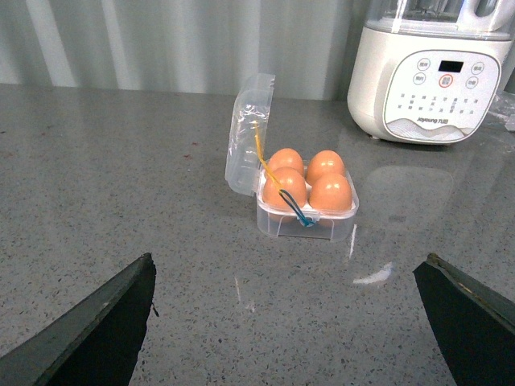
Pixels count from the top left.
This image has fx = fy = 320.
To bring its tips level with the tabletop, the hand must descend 12.8 cm.
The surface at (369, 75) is 10.3 cm above the tabletop.
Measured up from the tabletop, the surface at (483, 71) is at 12.8 cm.
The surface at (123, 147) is 0.0 cm above the tabletop.
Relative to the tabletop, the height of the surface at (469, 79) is 11.7 cm.
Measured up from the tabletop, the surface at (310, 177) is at 4.2 cm.
